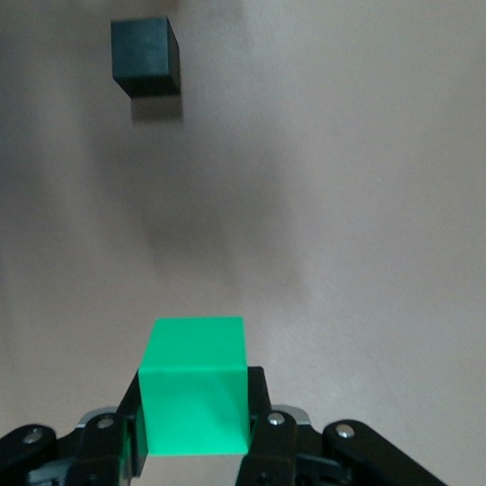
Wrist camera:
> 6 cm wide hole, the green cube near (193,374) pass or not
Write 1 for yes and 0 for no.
1
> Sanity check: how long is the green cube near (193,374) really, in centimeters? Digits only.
4.7
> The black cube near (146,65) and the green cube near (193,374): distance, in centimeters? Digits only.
18.8
